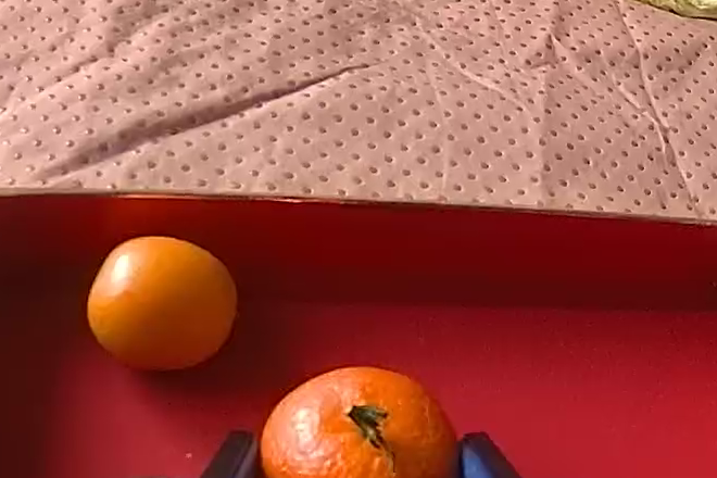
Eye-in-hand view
> Sliding the smooth orange located at 164,299 straight sideways out of the frame, which way is the longer trip, left or right?
right
> Would shifting the tangerine located at 356,469 a little to the right in the picture bring it closer to the smooth orange located at 164,299 there?
no
> A scan reads the image's pixels row by row starting from the top. Which does it reach first, the smooth orange located at 164,299 or the tangerine located at 356,469?
the smooth orange
